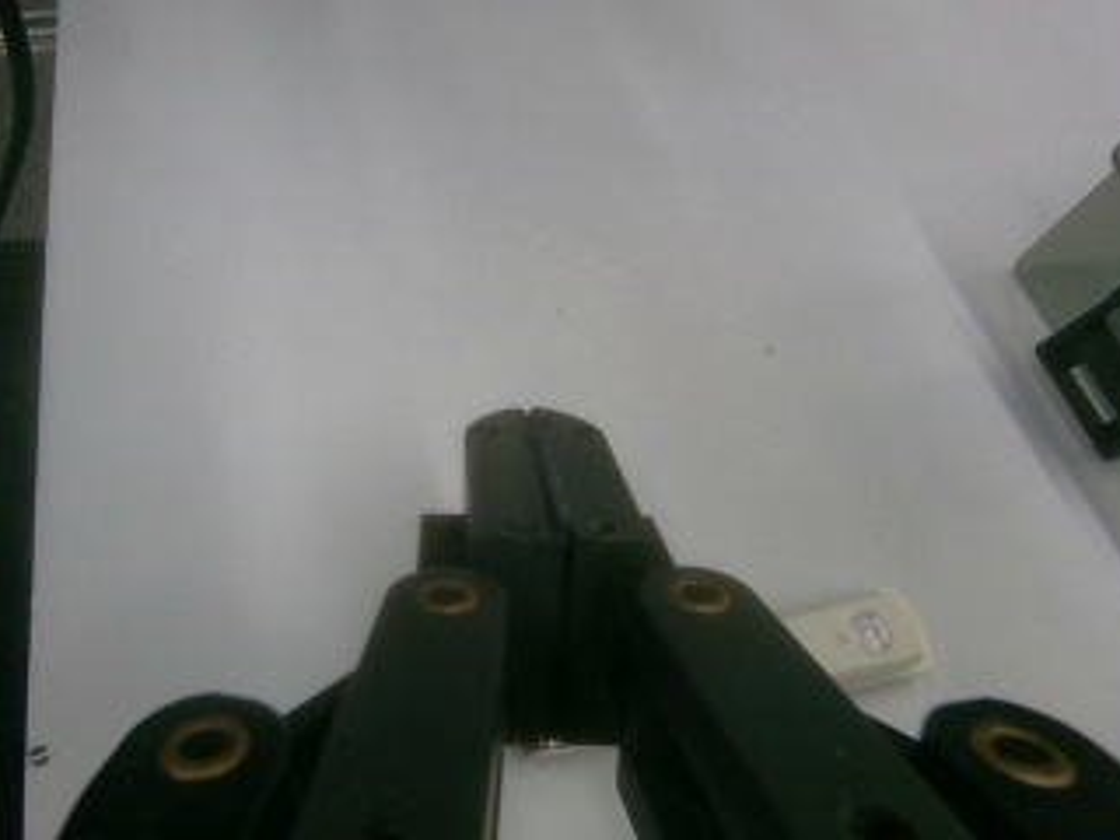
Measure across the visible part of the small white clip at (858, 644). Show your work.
Actual size ≈ 1.5 cm
Edge pixels: (846, 598), (870, 686)
Size in the image = √((870 - 846)² + (686 - 598)²) = 91 px
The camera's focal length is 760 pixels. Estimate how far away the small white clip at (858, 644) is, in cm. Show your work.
Depth = focal length × actual size / size in the image = 760 × 1.5 / 91 = 12.5 cm
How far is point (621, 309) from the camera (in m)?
0.161
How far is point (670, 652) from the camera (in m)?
0.062
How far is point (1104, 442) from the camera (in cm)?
14.7
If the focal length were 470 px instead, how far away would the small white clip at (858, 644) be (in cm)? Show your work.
Depth = focal length × actual size / size in the image = 470 × 1.5 / 91 = 7.7 cm
